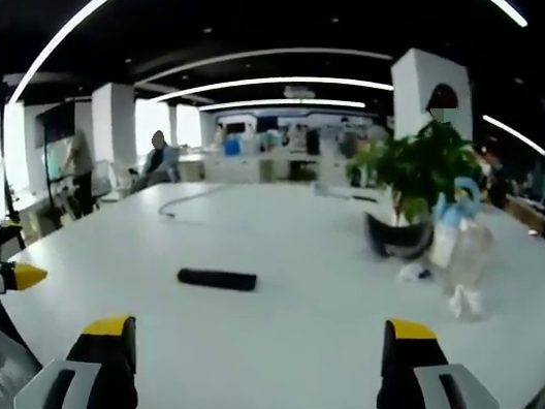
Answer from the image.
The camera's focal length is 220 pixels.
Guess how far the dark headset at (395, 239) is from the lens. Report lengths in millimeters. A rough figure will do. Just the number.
468
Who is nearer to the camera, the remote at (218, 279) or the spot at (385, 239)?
remote at (218, 279)
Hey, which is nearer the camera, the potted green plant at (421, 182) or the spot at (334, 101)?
potted green plant at (421, 182)
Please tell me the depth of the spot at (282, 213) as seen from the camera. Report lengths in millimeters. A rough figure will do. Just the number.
727
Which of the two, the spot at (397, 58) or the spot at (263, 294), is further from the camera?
spot at (397, 58)
